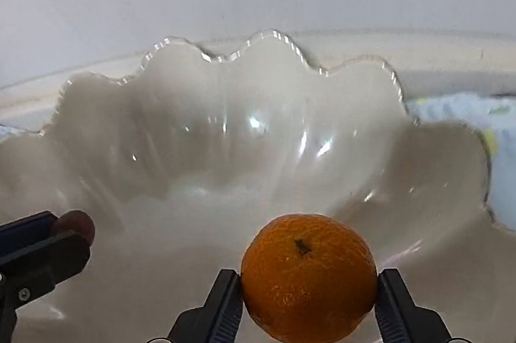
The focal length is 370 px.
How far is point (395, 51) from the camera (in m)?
0.227
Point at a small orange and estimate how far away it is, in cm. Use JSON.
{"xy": [308, 270], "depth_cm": 10.6}
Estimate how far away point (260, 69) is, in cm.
20.1
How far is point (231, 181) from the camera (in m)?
0.214
